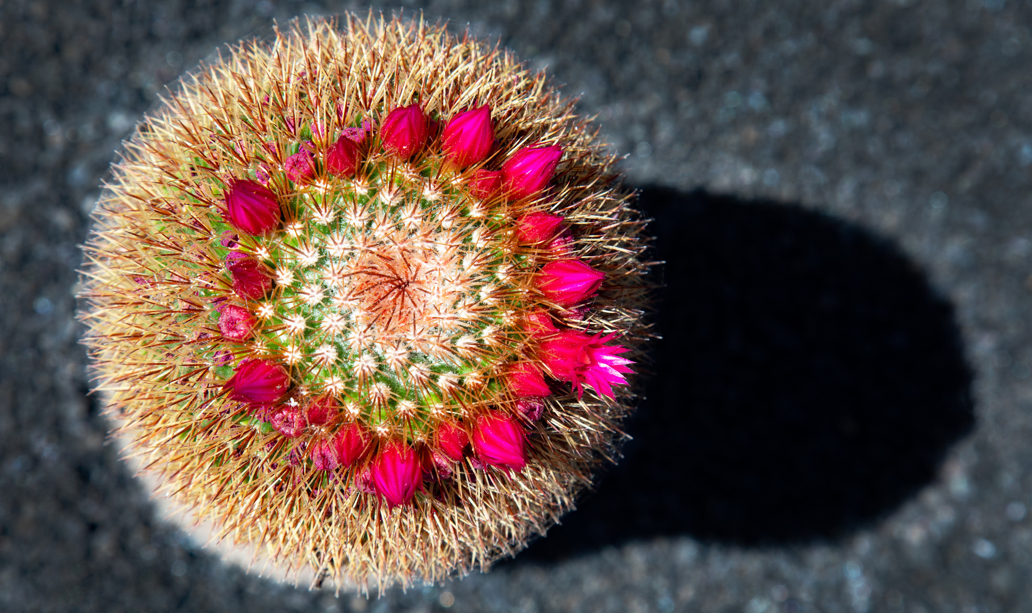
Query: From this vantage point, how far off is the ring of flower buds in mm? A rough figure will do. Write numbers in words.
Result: One hundred twenty-one millimetres
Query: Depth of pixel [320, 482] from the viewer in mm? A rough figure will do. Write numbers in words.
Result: One hundred twenty-eight millimetres
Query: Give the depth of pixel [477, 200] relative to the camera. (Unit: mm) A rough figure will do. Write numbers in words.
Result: One hundred twenty-two millimetres
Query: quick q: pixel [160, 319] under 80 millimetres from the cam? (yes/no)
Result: No
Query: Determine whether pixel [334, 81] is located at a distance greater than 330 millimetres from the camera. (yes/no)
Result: No
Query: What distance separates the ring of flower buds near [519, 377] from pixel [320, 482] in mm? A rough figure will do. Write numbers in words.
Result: Forty millimetres
